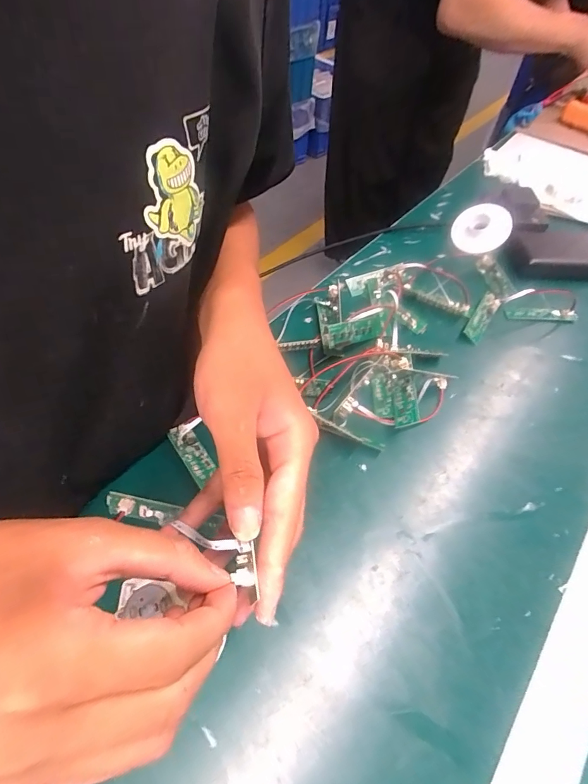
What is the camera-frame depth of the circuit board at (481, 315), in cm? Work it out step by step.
Edge pixels: (495, 296), (466, 340)
Physical size parallel to the image plane ≈ 5.9 cm
Size in the image = √((495 - 466)² + (340 - 296)²) = 53 px
Focal length ≈ 410 px
Depth = focal length · physical size / size in the image = 410 · 5.9 / 53 = 45.6 cm
